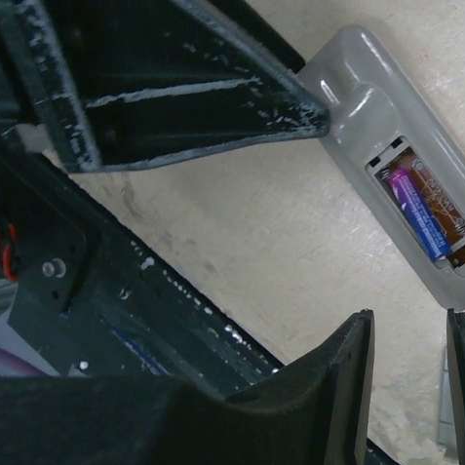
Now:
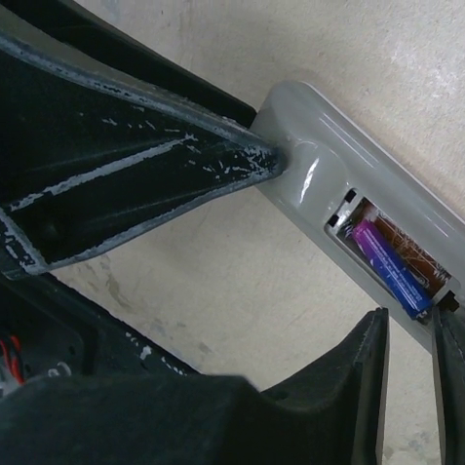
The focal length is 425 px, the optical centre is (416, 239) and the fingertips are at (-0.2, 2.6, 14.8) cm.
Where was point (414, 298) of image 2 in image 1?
[438, 242]
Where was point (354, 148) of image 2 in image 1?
[408, 100]
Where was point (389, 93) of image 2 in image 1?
[445, 62]
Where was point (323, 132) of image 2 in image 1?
[383, 78]
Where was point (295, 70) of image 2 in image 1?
[366, 18]
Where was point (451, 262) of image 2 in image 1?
out of view
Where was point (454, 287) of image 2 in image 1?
out of view
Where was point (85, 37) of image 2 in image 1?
out of view
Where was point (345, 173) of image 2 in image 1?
[397, 120]
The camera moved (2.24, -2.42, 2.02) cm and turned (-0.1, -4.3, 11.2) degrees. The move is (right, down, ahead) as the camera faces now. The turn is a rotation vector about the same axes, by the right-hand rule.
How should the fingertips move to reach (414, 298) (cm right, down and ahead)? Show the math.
Same point in image 1: (438, 242)
Lens distortion: small
Corrected for the turn = (438, 242) rotated by (0.1, 4.3, -11.2) degrees = (470, 234)
Shift in y = 234 - 298 = -64 px
Pixels from centre = 234 - 239 = -5 px
Depth = (focal length * move down - pixels from centre * move ahead) / shift = (425 * (-2.42) - (-5) * 2.02) / (-64) = (-1028.5 - (-10.1)) / (-64) = -1018.4 / (-64) = 15.9 cm
Right of the camera = (x - centre x) * depth / focal length = (414 - 416) * 15.9 / 425 = -0.1 cm
Down from the camera = (y - centre y) * depth / focal length = (298 - 239) * 15.9 / 425 = 2.2 cm
Offset = (right, down, depth) - fingertips = (-0.1, 2.2, 15.9) - (-0.2, 2.6, 14.8) = (0.1, -0.4, 1.1) cm
Between the fingers? maybe
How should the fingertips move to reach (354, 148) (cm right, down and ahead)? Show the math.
Same point in image 1: (408, 100)
Lens distortion: small
Corrected for the turn = (408, 100) rotated by (0.1, 4.3, -11.2) degrees = (413, 100)
Shift in x = 413 - 354 = 59 px
Pixels from centre = 413 - 416 = -3 px
Depth = (focal length * move right - pixels from centre * move ahead) / shift = (425 * 2.24 - (-3) * 2.02) / 59 = (952 - (-6.06)) / 59 = 958.06 / 59 = 16.2 cm
Right of the camera = (x - centre x) * depth / focal length = (354 - 416) * 16.2 / 425 = -2.4 cm
Down from the camera = (y - centre y) * depth / focal length = (148 - 239) * 16.2 / 425 = -3.5 cm
Offset = (right, down, depth) - fingertips = (-2.4, -3.5, 16.2) - (-0.2, 2.6, 14.8) = (-2.2, -6.1, 1.4) cm
Between the fingers? no
